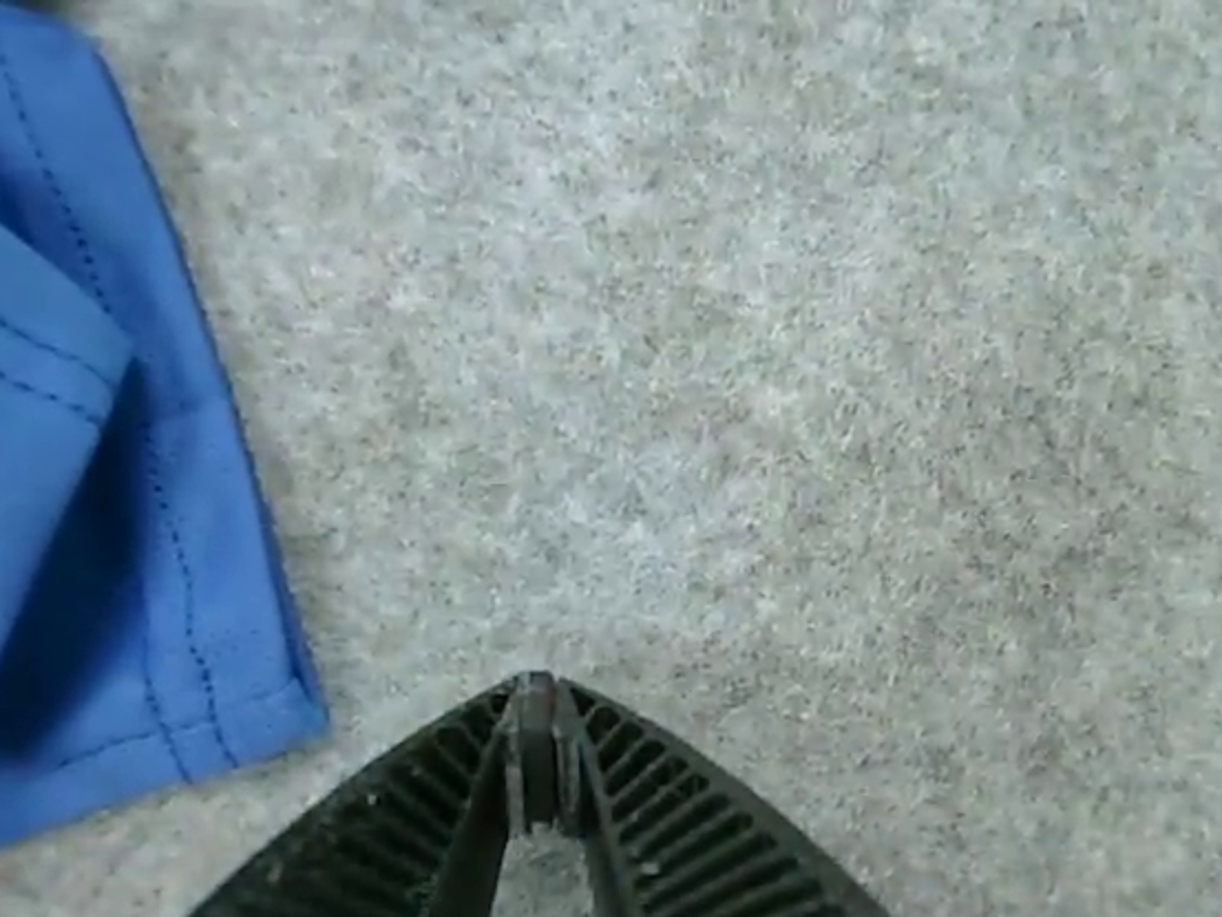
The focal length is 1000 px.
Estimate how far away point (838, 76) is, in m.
0.160
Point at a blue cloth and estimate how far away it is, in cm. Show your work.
Location: (104, 639)
Opposite edges: (116, 87), (116, 803)
Apparent size = 803 - 87 = 716 px
True size: about 9.4 cm
Distance = focal length * true size / apparent size = 1000 * 9.4 / 716 = 13.1 cm
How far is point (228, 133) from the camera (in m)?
0.145
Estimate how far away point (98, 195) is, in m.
0.134
